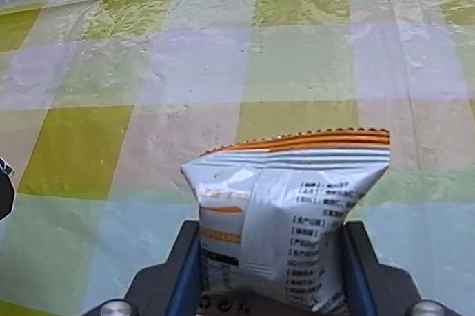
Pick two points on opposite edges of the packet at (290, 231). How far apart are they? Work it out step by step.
Physical span ≈ 4.6 cm
Edges: (284, 136), (296, 306)
Span in the image = √((296 − 284)² + (306 − 136)²) = 170 px
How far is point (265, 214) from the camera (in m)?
0.101
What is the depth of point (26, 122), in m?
0.216
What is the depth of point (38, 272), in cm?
16.1
